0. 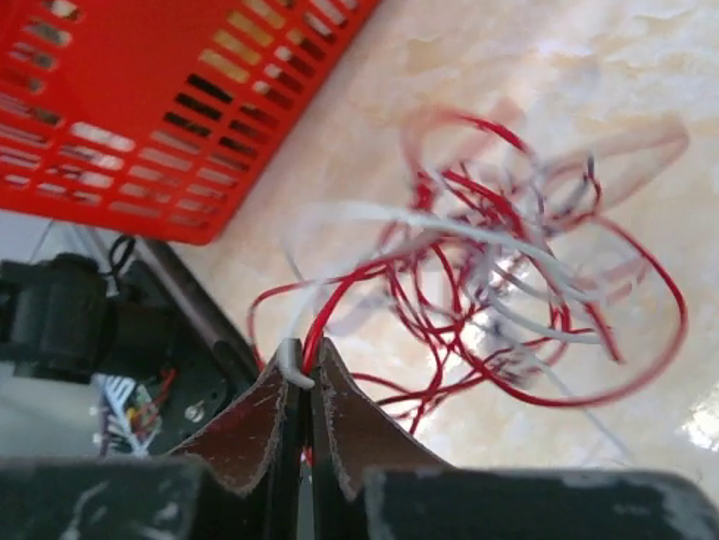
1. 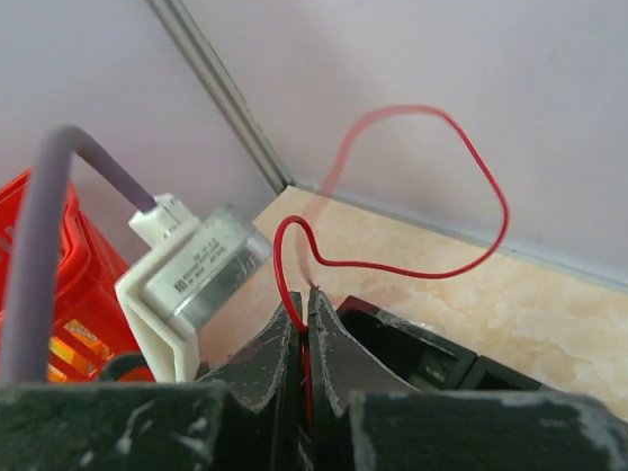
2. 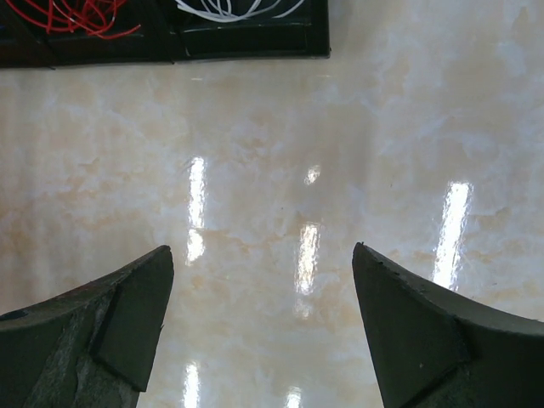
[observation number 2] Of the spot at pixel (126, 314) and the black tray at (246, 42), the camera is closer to the spot at pixel (126, 314).
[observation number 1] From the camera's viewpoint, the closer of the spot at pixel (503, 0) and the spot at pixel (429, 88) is the spot at pixel (503, 0).
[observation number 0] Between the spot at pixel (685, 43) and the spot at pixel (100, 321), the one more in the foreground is the spot at pixel (685, 43).
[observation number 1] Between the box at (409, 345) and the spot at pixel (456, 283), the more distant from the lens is the spot at pixel (456, 283).
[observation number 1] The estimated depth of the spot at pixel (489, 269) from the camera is 42.0 centimetres.
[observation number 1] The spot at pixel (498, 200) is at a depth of 40.6 centimetres.
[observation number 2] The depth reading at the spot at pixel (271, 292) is 29.2 centimetres.
